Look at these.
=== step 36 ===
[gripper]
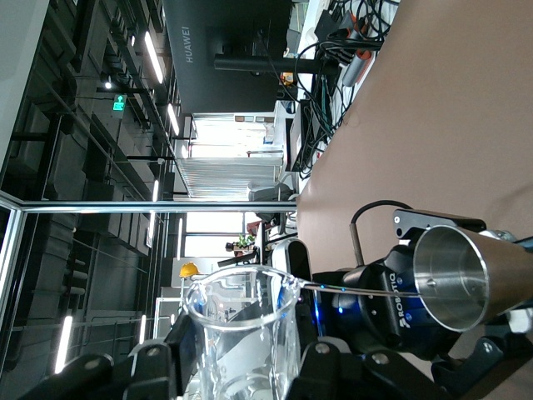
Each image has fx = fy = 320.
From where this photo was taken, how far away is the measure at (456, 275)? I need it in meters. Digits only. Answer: 0.180
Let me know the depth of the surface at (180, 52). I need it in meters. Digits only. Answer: 0.889
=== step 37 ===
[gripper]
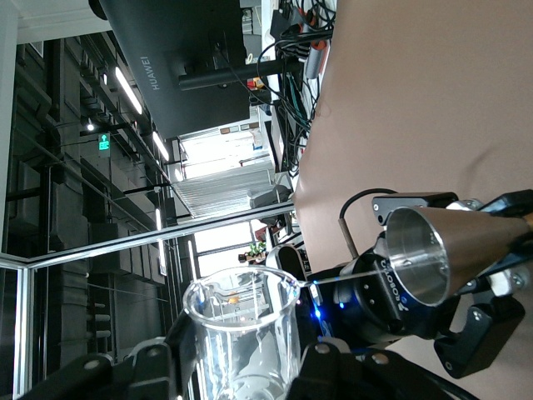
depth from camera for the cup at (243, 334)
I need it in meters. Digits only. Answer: 0.130
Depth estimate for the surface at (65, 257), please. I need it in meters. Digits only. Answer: 1.325
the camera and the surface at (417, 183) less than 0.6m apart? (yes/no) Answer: Yes.
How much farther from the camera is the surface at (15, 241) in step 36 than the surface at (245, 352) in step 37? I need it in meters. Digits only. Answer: 1.141
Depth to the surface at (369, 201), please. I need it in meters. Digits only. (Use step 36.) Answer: 0.630
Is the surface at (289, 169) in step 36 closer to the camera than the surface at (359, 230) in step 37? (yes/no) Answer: No.
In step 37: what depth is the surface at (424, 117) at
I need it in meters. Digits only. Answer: 0.368
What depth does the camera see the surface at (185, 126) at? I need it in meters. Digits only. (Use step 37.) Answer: 1.075
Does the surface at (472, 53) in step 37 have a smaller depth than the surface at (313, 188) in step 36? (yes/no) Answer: Yes.
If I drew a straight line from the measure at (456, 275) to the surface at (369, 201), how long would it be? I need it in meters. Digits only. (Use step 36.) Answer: 0.461
